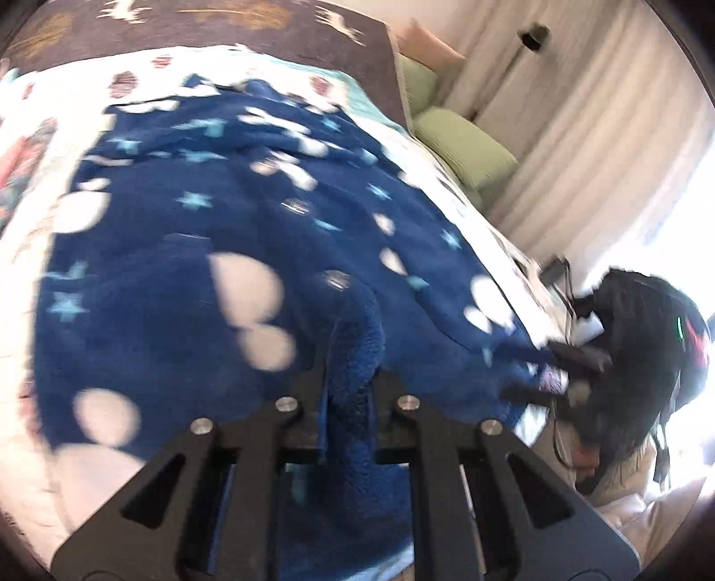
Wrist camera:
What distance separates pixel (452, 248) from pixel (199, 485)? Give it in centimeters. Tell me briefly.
In the real scene, pixel (452, 248) and pixel (199, 485) are separated by 27.9 cm, point to point.
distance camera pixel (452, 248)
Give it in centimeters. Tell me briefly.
The range from the camera to pixel (452, 248) is 26.8 cm.
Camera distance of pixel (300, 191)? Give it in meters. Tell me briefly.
Pixel (300, 191) lies at roughly 0.226 m from the camera.
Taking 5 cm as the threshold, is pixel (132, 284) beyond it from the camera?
yes
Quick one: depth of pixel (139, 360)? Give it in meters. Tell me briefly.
The range from the camera to pixel (139, 360) is 0.097 m.
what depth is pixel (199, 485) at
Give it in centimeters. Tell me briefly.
Pixel (199, 485) appears at a camera distance of 4.3 cm.
